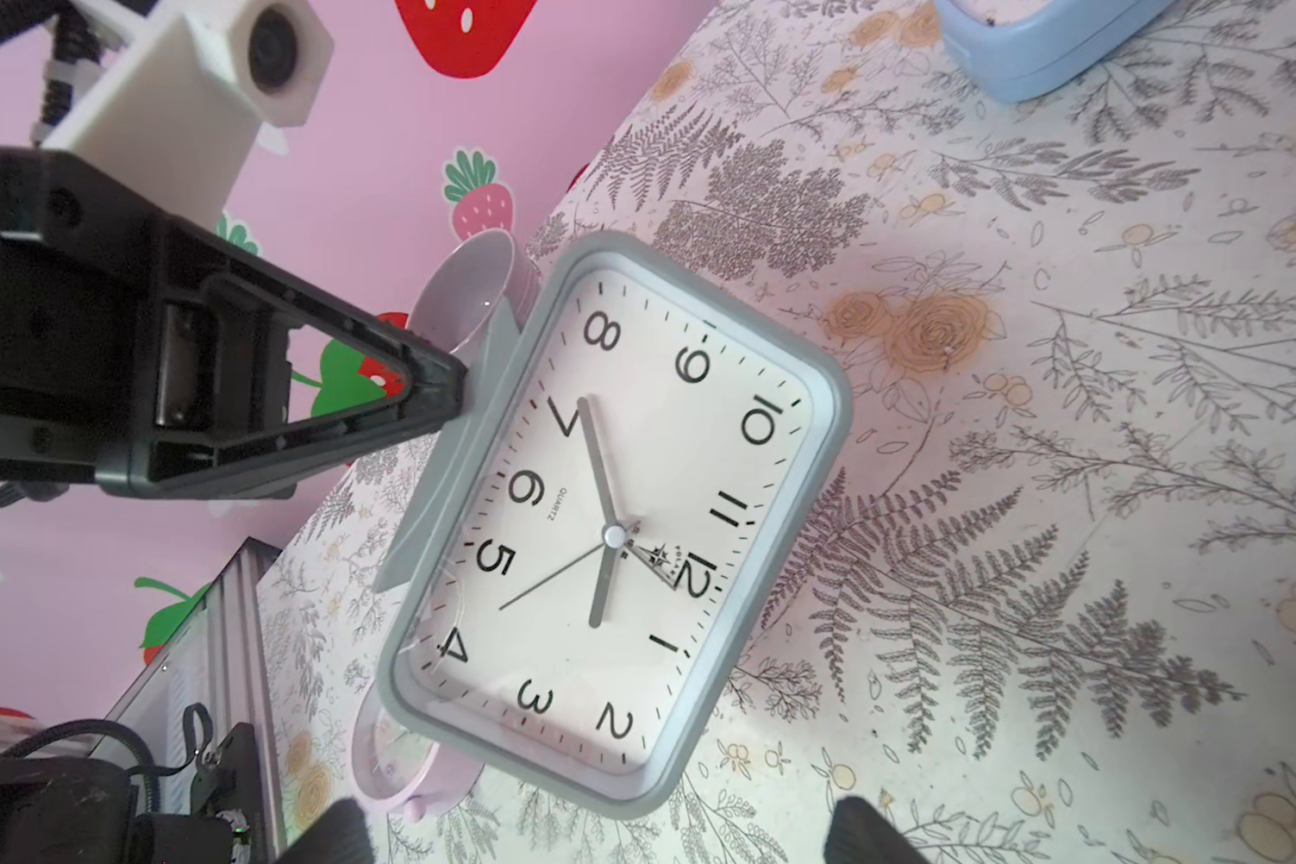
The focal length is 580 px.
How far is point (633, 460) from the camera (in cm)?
16.4
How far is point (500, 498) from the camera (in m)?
0.165
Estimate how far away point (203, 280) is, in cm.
14.1
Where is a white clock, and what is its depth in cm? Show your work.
Location: (628, 468)
Opposite edges: (484, 760), (713, 287)
Apparent size = √((713 − 484)² + (760 − 287)²) = 526 px
Physical size ≈ 13.7 cm
Distance = focal length × physical size ÷ apparent size = 580 × 13.7 ÷ 526 = 15.1 cm
